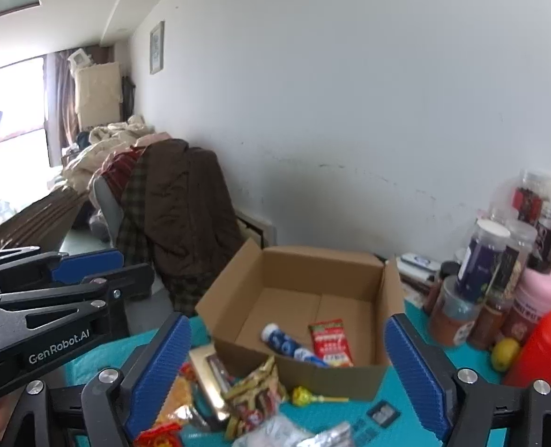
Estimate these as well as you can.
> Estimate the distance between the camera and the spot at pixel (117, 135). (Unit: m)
1.97
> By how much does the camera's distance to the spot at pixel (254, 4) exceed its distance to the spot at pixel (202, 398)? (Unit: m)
0.50
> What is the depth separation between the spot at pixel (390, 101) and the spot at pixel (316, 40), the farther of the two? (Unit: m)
0.11
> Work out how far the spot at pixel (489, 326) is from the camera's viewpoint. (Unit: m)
0.36
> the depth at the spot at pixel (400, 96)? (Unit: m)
0.57
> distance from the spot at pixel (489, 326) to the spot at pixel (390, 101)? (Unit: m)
0.52
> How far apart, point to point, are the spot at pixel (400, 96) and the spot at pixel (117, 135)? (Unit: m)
2.12
